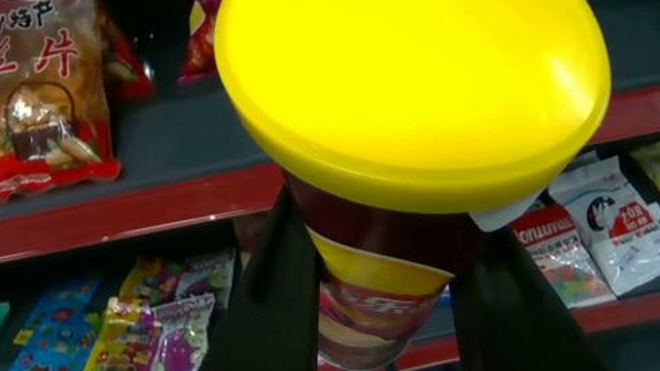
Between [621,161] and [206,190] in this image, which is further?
[621,161]

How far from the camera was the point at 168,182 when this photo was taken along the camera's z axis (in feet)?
1.200

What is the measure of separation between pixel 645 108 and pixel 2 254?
1.846ft

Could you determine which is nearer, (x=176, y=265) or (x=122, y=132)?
(x=122, y=132)

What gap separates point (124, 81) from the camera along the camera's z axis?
49.7 centimetres

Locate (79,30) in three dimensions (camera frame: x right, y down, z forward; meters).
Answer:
(-0.241, -0.150, 0.426)

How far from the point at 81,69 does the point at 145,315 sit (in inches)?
18.51

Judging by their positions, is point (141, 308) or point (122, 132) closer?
point (122, 132)

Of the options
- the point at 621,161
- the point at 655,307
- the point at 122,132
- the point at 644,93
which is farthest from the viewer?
the point at 621,161

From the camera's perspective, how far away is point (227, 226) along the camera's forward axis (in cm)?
86.0

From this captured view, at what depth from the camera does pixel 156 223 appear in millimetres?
373

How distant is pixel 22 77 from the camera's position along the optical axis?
0.396 metres

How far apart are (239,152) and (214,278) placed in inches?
18.65

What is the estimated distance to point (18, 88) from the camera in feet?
1.292

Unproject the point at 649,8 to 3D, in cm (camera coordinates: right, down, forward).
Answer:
(33.3, -18.4, 43.4)

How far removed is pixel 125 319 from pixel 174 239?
0.170 m

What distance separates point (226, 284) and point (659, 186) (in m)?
0.787

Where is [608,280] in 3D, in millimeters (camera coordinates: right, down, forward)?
(435, 148, 653)

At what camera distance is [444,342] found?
643 millimetres

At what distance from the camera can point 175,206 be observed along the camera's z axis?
1.203ft

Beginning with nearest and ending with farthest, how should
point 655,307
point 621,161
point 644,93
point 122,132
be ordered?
point 644,93 → point 122,132 → point 655,307 → point 621,161

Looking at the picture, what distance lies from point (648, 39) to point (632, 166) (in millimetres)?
484

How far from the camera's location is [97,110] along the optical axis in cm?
41.4
